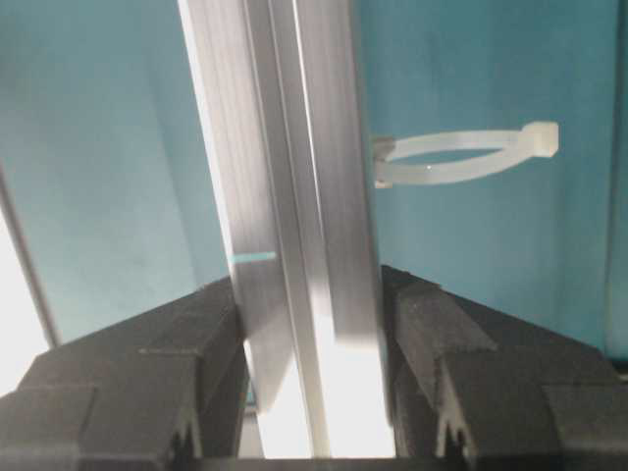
Operator: Does the point near [294, 196] fall at a range of less than 9.3 in from the camera? Yes or no?
Robot: yes
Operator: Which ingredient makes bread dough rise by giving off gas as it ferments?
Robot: Yeast
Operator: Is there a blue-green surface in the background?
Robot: Yes, the background is mostly blue-green.
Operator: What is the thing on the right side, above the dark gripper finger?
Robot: A pale, looped plastic-looking strap
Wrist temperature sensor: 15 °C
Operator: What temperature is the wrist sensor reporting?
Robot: 15 °C
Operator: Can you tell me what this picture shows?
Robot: A close-up view of long silvery metal-looking strips running down between dark gripper fingers, with a blue-green surface and a pale looped strap behind them.
